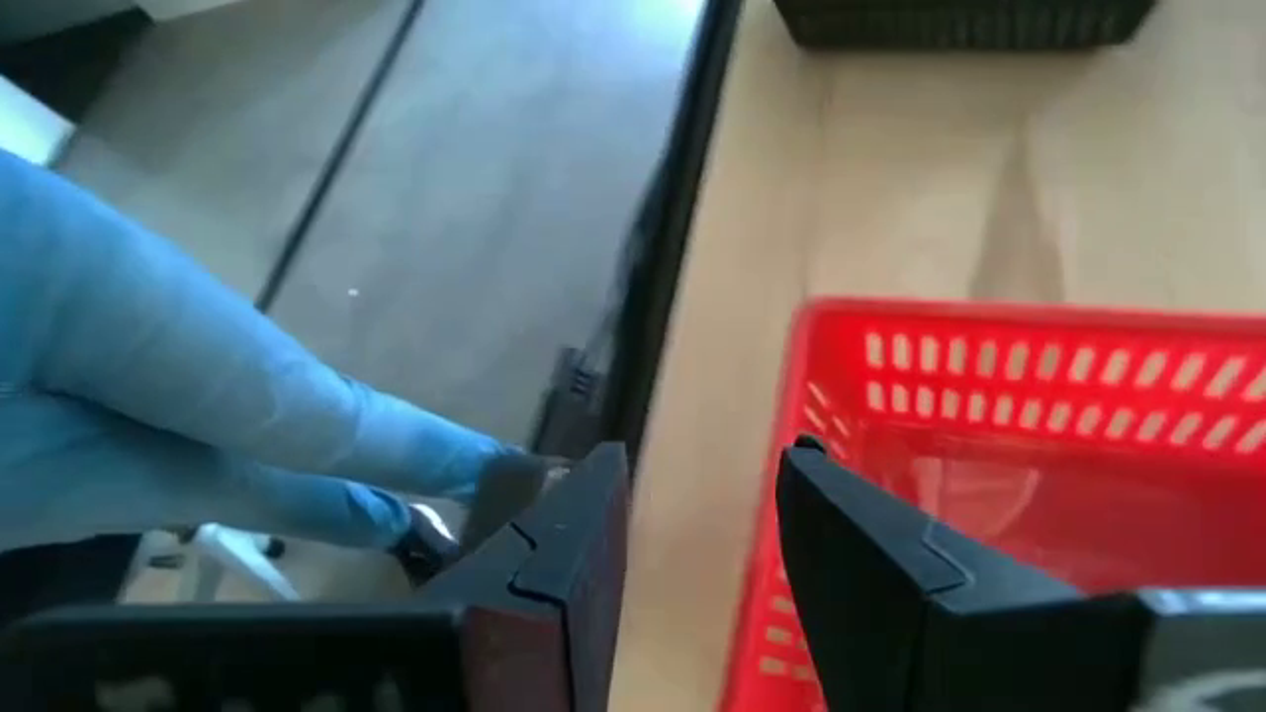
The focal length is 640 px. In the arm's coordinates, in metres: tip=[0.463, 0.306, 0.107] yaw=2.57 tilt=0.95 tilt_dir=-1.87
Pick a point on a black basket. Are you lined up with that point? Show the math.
Black basket: at (906, 30)
Where the gripper would land, going straight down: (803, 589)
Gap right in the picture: about 0.073 m
Gap up in the picture: about 0.211 m
Picture right, in the arm's axes = (cos(yaw), sin(yaw)) = (cos(2.57), sin(2.57)) = (-0.841, 0.541)
Picture up, in the arm's axes = (-sin(yaw), cos(yaw)) = (-0.541, -0.841)
Move = gap right * picture right + gap up * picture up = 0.073 * (-0.841, 0.541) + 0.211 * (-0.541, -0.841) = (-0.176, -0.138) m
Target = tip + move = (0.463, 0.306) + (-0.176, -0.138) = (0.287, 0.168) m
Length of the move = sqrt((-0.176)^2 + (-0.138)^2) = 0.224 m
Lined up (within 0.02 m)? 0.224 >= 0.02, so no
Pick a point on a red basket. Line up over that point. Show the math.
Red basket: at (1061, 424)
Where the gripper would land, going straight down: (803, 589)
Gap right in the picture: about 0.079 m
Gap up in the picture: about 0.036 m
Picture right, in the arm's axes = (cos(yaw), sin(yaw)) = (cos(2.57), sin(2.57)) = (-0.841, 0.541)
Picture up, in the arm's axes = (-sin(yaw), cos(yaw)) = (-0.541, -0.841)
Move = gap right * picture right + gap up * picture up = 0.079 * (-0.841, 0.541) + 0.036 * (-0.541, -0.841) = (-0.086, 0.012) m
Target = tip + move = (0.463, 0.306) + (-0.086, 0.012) = (0.377, 0.318) m
Length of the move = sqrt((-0.086)^2 + 0.012^2) = 0.087 m
Already lined up (within 0.02 m)? 0.087 >= 0.02, so no
